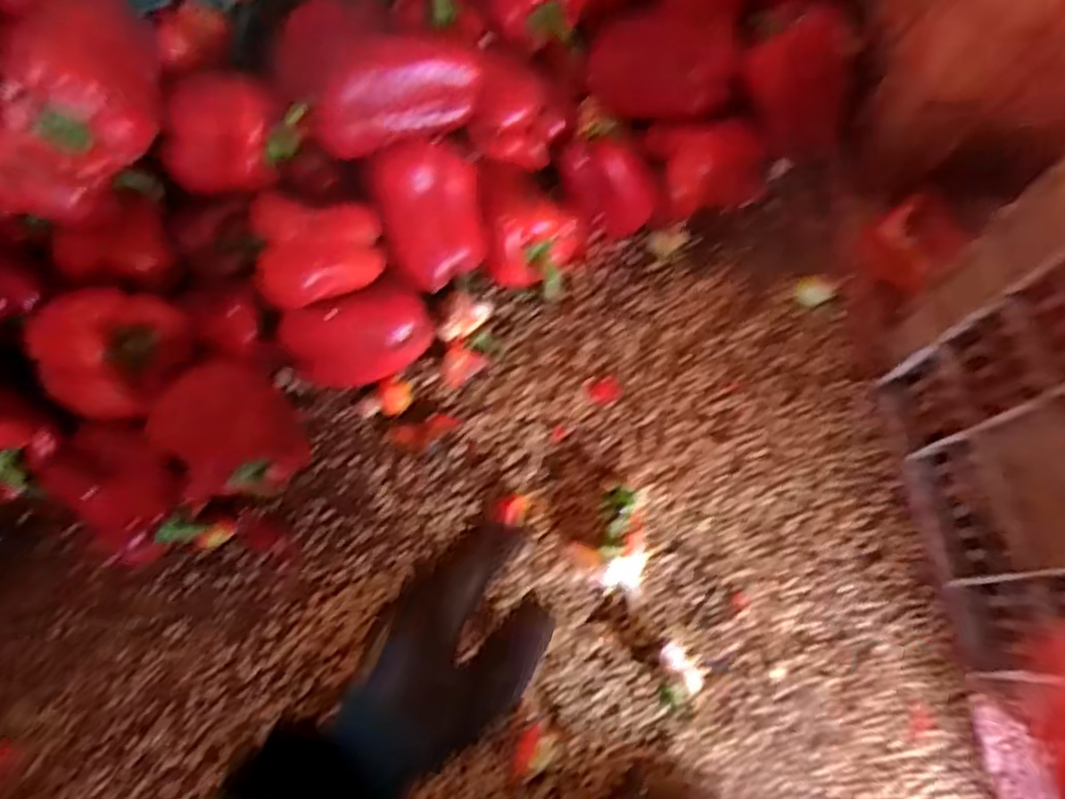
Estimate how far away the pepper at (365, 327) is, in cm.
58.4
